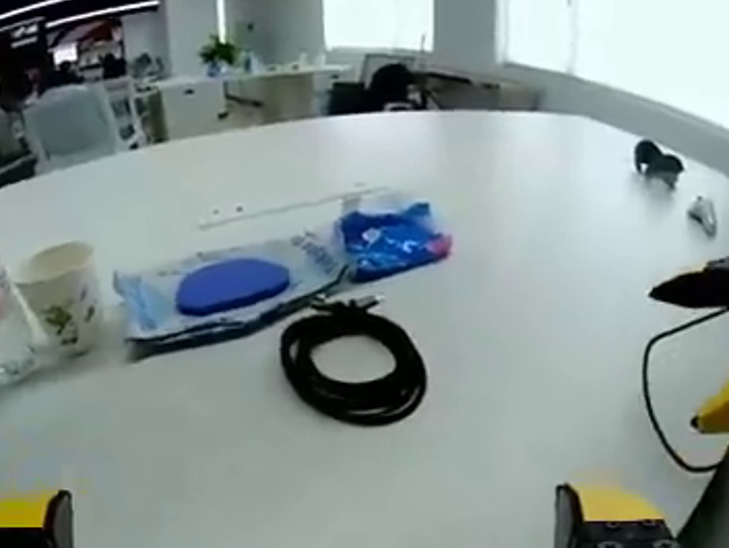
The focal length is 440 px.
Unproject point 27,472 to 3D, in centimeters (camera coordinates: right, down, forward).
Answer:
(-22.0, 13.0, 20.4)

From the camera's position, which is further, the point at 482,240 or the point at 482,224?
the point at 482,224

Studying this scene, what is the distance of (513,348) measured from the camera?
353 millimetres

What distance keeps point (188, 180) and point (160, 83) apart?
277.6 centimetres

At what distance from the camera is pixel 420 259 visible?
0.463 metres

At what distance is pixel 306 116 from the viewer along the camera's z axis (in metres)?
3.311

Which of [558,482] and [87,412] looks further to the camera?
[87,412]

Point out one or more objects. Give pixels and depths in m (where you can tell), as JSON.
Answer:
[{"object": "coiled black cable", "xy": [354, 362]}, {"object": "paper cup", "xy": [58, 290], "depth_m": 0.276}, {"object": "crumpled blue wrapper", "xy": [389, 234], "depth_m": 0.478}]

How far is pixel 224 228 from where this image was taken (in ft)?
1.752

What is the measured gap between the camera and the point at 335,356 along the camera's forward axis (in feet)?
1.095

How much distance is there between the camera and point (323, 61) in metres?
3.536

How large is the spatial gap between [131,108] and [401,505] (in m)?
3.071

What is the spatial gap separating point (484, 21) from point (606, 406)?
3.116 meters

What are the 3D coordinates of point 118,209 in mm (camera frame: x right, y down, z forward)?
(-379, -108, 603)

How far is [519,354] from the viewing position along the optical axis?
34.6cm

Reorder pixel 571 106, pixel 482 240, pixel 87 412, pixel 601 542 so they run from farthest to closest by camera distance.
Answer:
pixel 571 106 > pixel 482 240 > pixel 87 412 > pixel 601 542

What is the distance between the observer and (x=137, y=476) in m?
0.222

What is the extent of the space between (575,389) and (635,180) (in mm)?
831
